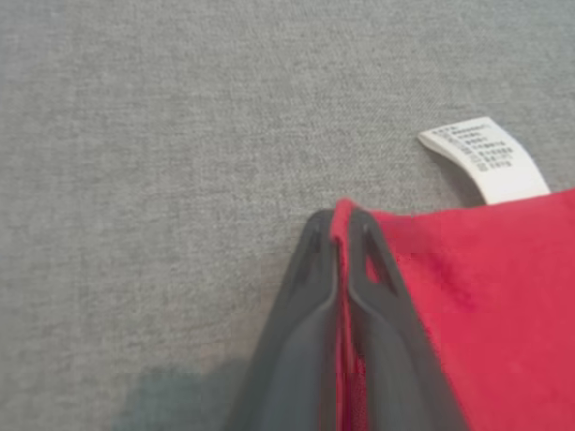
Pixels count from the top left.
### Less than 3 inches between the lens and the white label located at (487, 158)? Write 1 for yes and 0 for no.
0

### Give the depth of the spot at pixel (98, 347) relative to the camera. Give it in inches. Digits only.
3.7

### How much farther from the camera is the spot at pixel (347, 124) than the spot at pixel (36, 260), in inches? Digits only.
1.0

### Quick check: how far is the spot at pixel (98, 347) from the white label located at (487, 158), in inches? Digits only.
4.0

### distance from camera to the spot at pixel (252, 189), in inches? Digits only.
4.5

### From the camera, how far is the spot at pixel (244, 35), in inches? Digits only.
5.5

